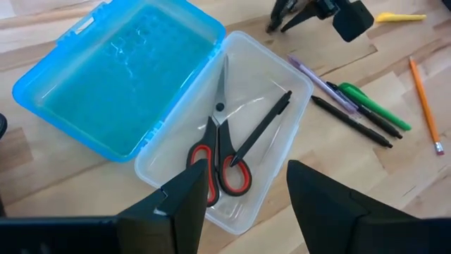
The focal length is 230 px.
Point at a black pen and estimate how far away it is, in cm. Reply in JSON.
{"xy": [365, 130], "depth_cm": 34.4}
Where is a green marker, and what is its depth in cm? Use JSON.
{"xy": [348, 89], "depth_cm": 35.9}
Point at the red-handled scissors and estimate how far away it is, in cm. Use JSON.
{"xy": [218, 123], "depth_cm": 29.2}
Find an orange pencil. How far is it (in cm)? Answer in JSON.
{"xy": [421, 94], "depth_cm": 40.1}
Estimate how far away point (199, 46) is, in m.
0.327
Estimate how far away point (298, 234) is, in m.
0.280
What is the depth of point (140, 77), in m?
0.294
